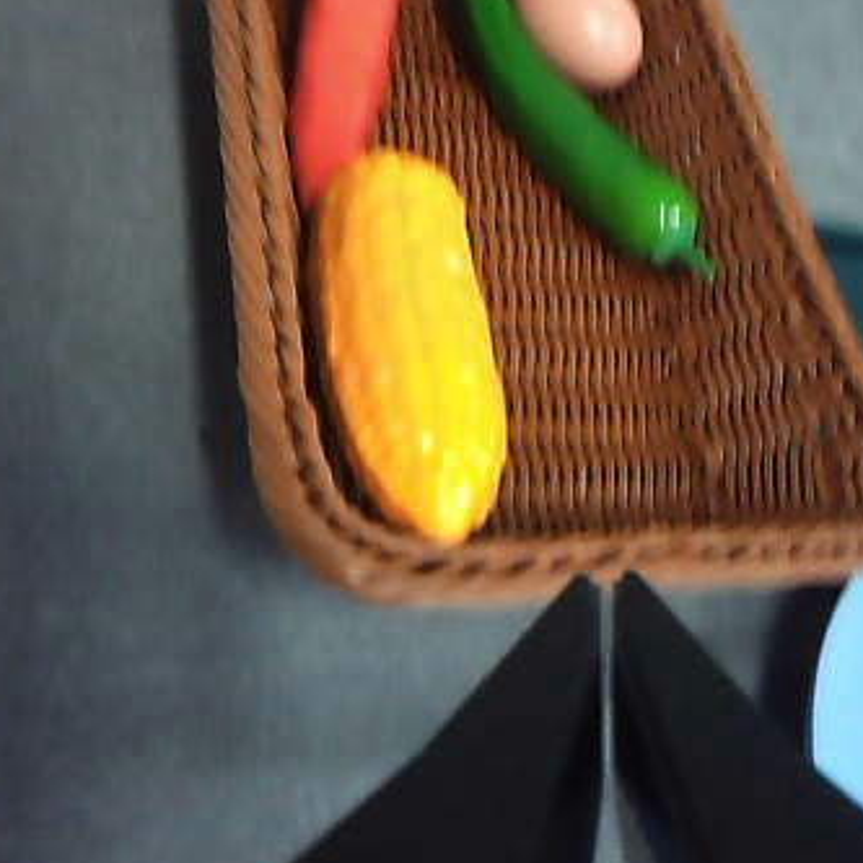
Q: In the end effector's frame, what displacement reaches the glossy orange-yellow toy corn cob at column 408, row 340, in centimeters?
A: It's 5.1 cm to the left, 3.5 cm down and 16.7 cm forward in the gripper's frame.
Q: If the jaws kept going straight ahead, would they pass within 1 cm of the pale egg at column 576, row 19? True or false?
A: False.
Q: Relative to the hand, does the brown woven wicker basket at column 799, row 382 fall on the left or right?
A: Right, as far as I can tell.
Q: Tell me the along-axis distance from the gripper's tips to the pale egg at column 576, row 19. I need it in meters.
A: 0.350 m.
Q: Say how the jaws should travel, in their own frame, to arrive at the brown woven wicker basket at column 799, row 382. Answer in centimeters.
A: The TCP reaches the brown woven wicker basket at column 799, row 382 after a tool-frame translation of 6.2 cm to the right, 8.4 cm down and 25.3 cm forward.
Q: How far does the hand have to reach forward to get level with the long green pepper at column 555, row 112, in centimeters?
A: About 31.6 cm, forward only.
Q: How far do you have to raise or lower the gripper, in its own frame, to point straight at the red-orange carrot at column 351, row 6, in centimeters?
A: The TCP, moving up or down in the end effector's frame to center on the red-orange carrot at column 351, row 6, needs to go 3.4 cm up.
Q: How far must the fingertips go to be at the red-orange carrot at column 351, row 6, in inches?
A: 11.6 in from the fingertips.
